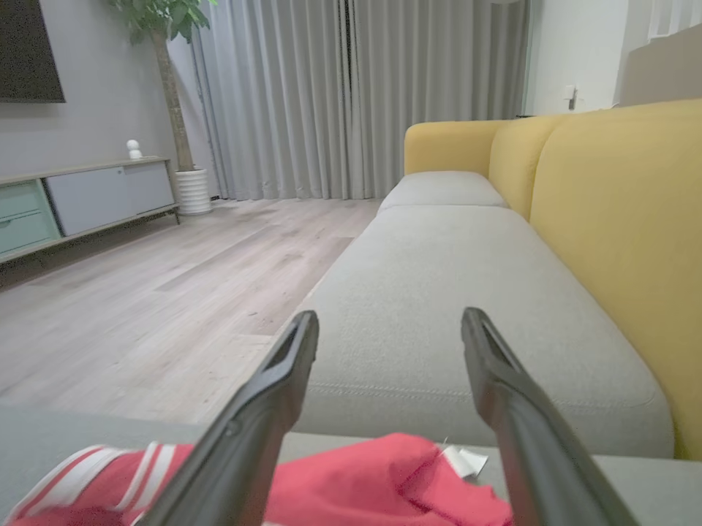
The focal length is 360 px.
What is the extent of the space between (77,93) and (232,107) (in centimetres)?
132.0

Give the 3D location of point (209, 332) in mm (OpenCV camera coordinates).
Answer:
(-489, 243, 1291)

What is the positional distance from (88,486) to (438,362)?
36.6cm

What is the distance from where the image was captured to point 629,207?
587 mm

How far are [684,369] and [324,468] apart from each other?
47.5 cm

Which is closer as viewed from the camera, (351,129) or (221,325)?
(221,325)

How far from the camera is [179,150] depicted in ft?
10.12

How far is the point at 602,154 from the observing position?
0.74 m

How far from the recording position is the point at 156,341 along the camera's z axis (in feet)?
4.10

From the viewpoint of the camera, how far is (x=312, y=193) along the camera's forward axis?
3652mm

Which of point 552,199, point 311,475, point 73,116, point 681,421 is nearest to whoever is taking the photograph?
point 311,475

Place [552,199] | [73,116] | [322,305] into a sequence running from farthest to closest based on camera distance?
[73,116], [552,199], [322,305]

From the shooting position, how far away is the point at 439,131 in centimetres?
244.1

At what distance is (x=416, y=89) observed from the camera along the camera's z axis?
3.14 m

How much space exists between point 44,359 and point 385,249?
3.795 ft

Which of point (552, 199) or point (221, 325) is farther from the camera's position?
point (221, 325)

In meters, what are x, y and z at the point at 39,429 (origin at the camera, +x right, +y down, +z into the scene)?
(-0.309, 0.166, 0.363)

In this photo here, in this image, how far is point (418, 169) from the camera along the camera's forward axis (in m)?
2.57

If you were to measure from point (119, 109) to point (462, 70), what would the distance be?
2.61m

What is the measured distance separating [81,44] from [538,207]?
2.93m

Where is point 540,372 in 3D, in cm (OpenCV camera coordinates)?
(23.7, 13.8, 42.3)

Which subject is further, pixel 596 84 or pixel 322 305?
pixel 596 84

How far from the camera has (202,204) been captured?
123.49 inches
